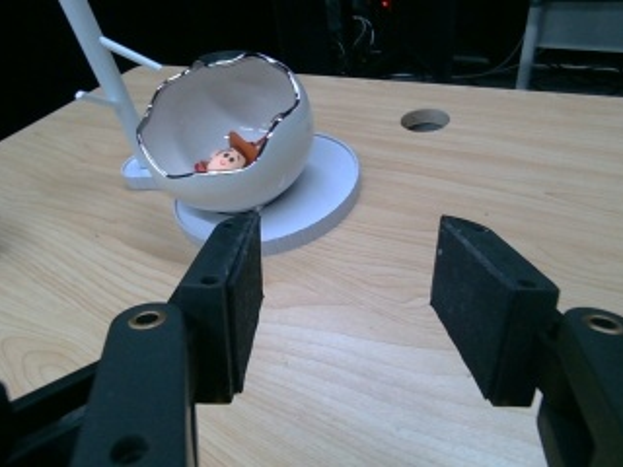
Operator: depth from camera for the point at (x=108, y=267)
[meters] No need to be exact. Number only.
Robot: 0.35
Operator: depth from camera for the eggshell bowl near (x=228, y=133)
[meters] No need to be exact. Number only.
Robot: 0.36
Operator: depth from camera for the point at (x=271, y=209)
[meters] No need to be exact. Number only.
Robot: 0.35
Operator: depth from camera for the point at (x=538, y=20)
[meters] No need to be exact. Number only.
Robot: 1.38
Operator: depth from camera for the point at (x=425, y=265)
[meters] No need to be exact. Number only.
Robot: 0.29
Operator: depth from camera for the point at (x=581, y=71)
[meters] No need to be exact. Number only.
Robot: 1.79
